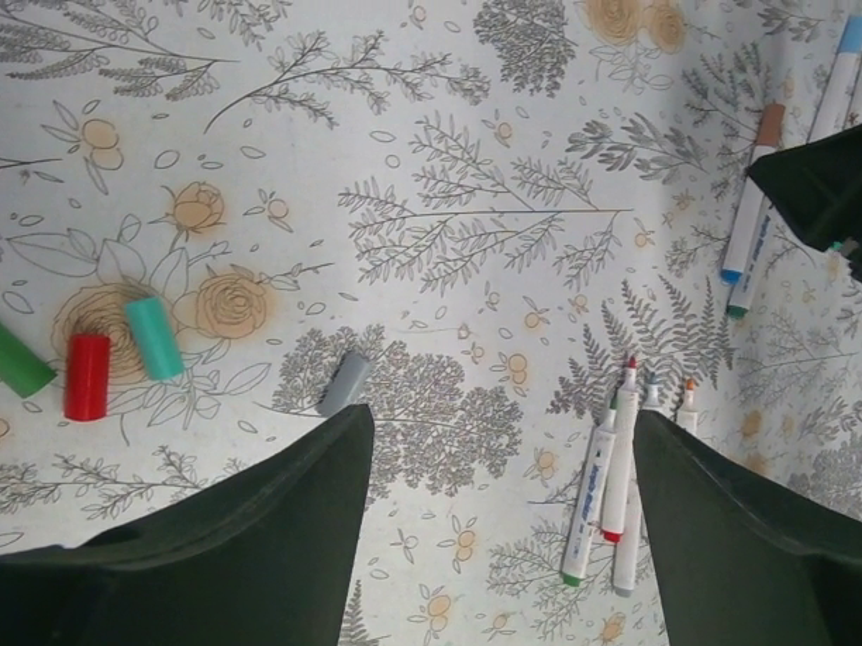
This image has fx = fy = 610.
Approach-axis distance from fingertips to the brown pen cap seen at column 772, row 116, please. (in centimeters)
28.9 centimeters.
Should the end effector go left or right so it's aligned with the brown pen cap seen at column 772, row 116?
Right.
